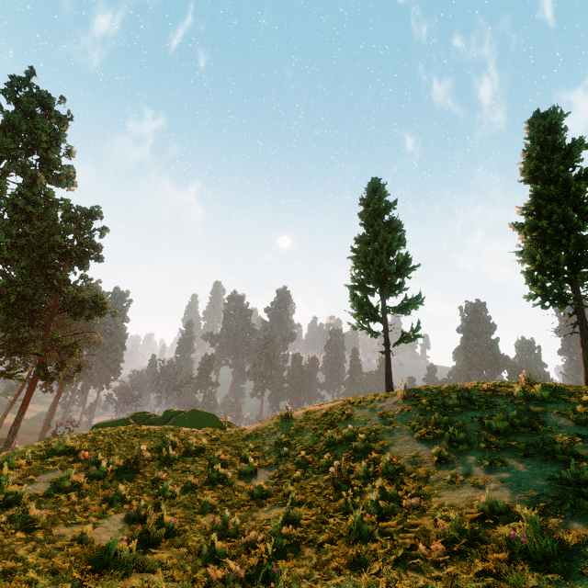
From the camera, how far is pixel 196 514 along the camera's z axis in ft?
23.5

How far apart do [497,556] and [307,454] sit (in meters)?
8.45

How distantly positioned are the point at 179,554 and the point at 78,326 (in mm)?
79706

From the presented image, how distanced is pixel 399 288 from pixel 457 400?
10.5 meters

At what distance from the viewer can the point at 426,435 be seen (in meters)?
9.95

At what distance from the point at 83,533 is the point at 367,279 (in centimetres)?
1950

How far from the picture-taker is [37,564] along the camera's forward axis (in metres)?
3.91

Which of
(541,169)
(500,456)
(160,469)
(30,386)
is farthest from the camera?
(30,386)

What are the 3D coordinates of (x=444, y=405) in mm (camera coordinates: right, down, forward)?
(6087, 4524, 11914)

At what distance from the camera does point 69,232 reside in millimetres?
34750

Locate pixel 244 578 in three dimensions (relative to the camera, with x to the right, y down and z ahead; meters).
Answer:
(-0.71, 4.11, 4.25)

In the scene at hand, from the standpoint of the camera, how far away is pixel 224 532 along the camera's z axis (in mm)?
6023

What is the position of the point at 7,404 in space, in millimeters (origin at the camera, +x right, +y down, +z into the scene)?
(-77510, 29984, 79625)

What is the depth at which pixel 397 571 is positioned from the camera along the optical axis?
4129 mm

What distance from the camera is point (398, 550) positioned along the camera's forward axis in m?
4.68

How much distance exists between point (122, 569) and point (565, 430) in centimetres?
1093

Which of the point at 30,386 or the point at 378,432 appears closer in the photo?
the point at 378,432

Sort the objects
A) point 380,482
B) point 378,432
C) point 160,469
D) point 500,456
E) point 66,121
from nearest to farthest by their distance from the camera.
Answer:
point 380,482, point 500,456, point 160,469, point 378,432, point 66,121

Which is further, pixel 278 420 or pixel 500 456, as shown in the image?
pixel 278 420

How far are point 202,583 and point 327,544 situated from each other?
7.25 feet

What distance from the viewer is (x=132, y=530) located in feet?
19.2

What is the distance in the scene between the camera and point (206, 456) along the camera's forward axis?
1173 cm

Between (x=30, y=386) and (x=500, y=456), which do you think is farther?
(x=30, y=386)
